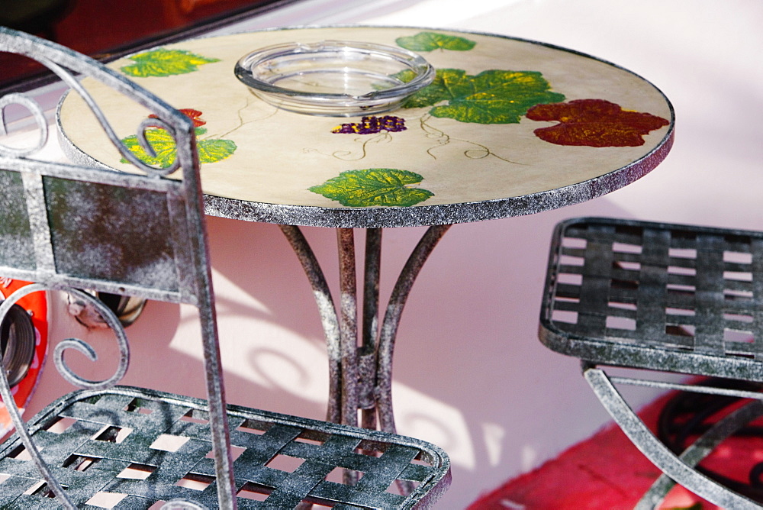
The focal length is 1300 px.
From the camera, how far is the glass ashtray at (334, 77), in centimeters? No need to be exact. About 137 cm from the camera.
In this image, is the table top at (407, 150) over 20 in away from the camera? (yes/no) yes
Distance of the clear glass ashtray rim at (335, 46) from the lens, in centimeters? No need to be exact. The camera is 140 cm from the clear glass ashtray rim at (335, 46).
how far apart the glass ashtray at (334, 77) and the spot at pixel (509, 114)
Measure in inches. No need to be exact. It's about 8 in.
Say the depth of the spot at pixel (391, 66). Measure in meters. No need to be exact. Around 1.37 m.
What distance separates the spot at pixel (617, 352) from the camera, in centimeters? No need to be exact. 134 cm.
